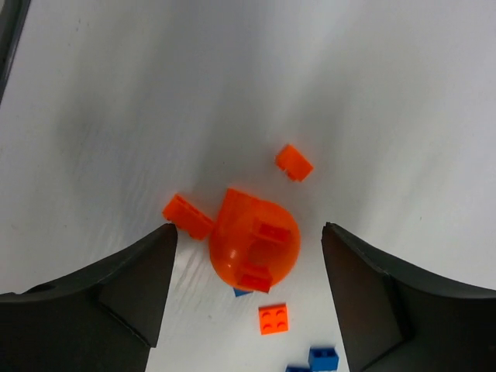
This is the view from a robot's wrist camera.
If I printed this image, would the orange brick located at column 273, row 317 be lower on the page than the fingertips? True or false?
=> true
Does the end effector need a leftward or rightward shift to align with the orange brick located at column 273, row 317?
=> right
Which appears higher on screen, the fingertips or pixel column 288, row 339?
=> the fingertips
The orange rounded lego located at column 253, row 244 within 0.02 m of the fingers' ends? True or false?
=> true
